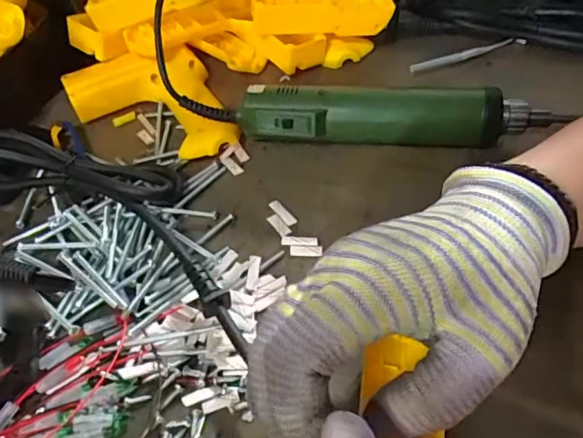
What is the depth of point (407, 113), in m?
0.337
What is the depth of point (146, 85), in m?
0.378
